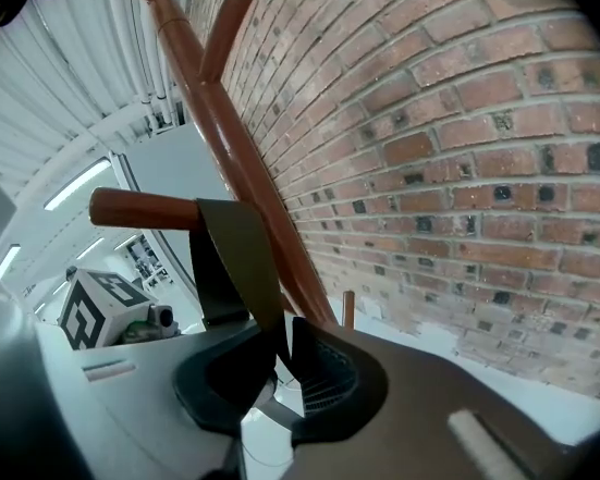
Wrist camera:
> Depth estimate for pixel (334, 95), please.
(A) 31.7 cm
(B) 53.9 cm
(A)
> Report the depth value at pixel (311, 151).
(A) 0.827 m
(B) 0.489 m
(B)
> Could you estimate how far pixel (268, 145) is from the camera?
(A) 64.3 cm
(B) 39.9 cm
(A)
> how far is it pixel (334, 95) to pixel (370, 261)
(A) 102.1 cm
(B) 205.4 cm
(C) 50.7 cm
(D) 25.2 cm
(C)
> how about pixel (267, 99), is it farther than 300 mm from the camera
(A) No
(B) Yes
(B)
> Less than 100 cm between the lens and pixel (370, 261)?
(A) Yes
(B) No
(A)
